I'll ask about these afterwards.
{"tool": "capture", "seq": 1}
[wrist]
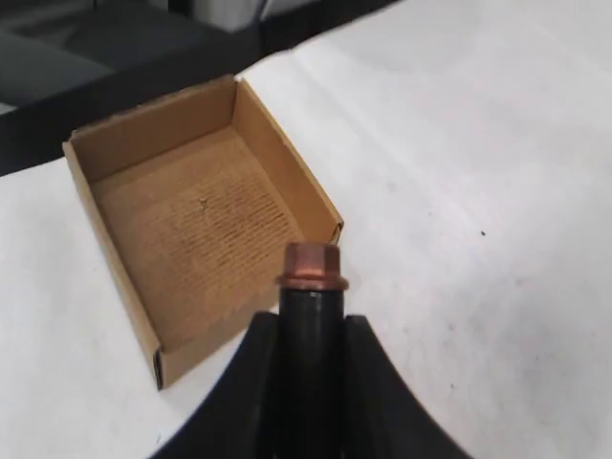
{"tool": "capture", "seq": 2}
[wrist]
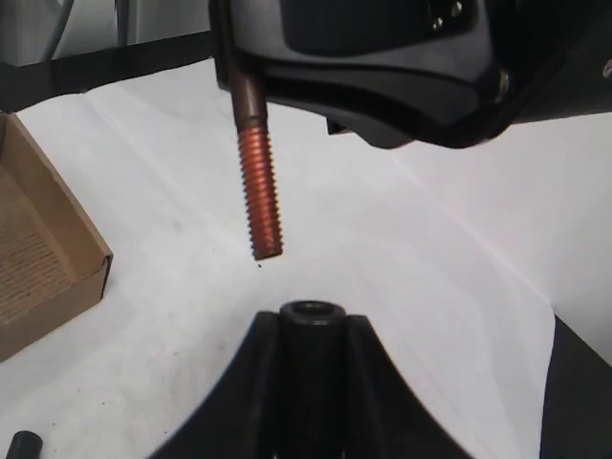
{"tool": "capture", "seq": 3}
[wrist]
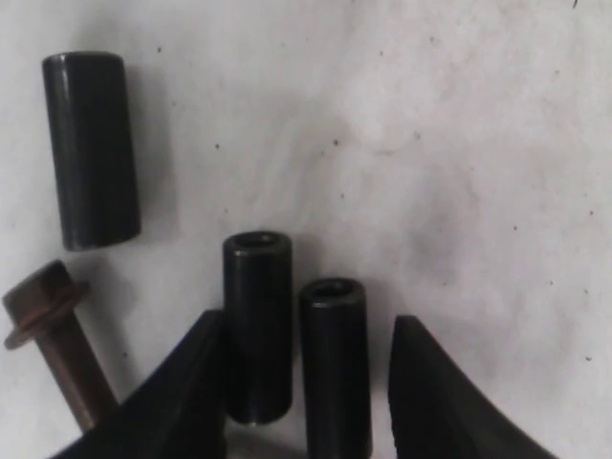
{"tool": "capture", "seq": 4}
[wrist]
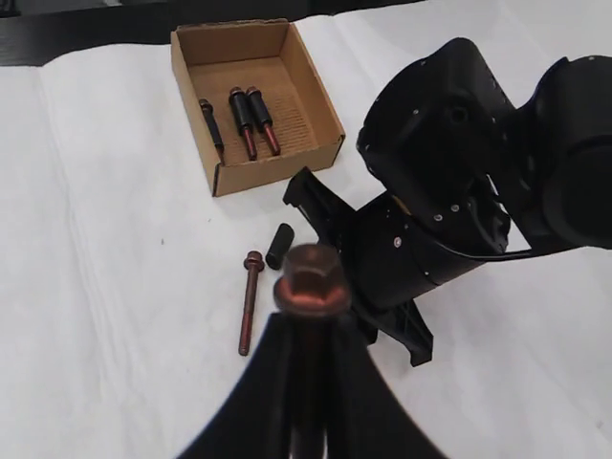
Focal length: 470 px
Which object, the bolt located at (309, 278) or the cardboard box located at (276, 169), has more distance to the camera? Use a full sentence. Comparing the bolt located at (309, 278) with the cardboard box located at (276, 169), the object at greater depth is the cardboard box.
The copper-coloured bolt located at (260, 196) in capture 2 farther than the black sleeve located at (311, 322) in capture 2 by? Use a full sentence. The distance from the camera to the copper-coloured bolt located at (260, 196) in capture 2 exceeds that to the black sleeve located at (311, 322) in capture 2 by 2.3 cm.
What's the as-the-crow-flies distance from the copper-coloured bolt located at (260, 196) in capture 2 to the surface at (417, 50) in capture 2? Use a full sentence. A straight line from the copper-coloured bolt located at (260, 196) in capture 2 to the surface at (417, 50) in capture 2 would be 5.4 cm long.
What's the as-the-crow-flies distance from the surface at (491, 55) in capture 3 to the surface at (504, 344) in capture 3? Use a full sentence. The actual distance between the surface at (491, 55) in capture 3 and the surface at (504, 344) in capture 3 is close to 7.4 cm.
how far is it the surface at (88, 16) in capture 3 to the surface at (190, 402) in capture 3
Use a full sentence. Taking depth into account, the surface at (88, 16) in capture 3 and the surface at (190, 402) in capture 3 are 8.3 cm apart.
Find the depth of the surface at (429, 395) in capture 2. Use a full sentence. The distance between the camera and the surface at (429, 395) in capture 2 comes out to 38.5 cm.
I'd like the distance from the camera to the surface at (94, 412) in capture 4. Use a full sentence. By my estimate, the surface at (94, 412) in capture 4 is 29.5 cm from the camera.
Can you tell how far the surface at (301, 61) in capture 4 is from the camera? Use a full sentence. The depth of the surface at (301, 61) in capture 4 is 48.2 cm.
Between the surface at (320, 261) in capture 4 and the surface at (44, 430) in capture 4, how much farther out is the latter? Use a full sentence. Measured from the camera, the surface at (44, 430) in capture 4 sits behind the surface at (320, 261) in capture 4 by 18.1 cm.
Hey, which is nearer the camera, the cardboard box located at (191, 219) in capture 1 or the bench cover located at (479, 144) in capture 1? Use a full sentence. The cardboard box located at (191, 219) in capture 1 and the bench cover located at (479, 144) in capture 1 differ in depth, and the closer of them is the cardboard box.
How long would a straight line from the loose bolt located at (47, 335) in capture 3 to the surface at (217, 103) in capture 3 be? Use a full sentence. The 3D distance between the loose bolt located at (47, 335) in capture 3 and the surface at (217, 103) in capture 3 comes to 6.2 cm.
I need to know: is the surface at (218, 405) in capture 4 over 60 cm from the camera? No.
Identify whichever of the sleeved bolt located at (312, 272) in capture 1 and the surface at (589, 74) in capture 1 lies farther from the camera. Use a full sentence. Of the sleeved bolt located at (312, 272) in capture 1 and the surface at (589, 74) in capture 1, the one with the larger depth is the surface at (589, 74) in capture 1.
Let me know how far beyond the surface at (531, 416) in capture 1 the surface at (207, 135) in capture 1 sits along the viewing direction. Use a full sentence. The additional distance from the camera to the surface at (207, 135) in capture 1, beyond the surface at (531, 416) in capture 1, is 10.3 cm.
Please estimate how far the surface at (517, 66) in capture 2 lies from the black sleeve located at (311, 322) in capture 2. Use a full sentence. The vector from the surface at (517, 66) in capture 2 to the black sleeve located at (311, 322) in capture 2 has a length of 8.6 cm.
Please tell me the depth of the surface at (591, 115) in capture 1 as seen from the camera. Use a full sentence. The surface at (591, 115) in capture 1 appears at a camera distance of 49.8 cm.
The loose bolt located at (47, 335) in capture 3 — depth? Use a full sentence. The loose bolt located at (47, 335) in capture 3 lies at roughly 10.1 cm from the camera.
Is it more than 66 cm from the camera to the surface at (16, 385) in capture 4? No.
